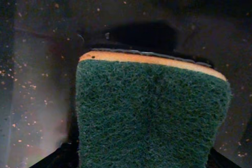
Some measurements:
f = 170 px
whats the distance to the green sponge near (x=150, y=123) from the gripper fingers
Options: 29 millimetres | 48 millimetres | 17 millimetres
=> 29 millimetres
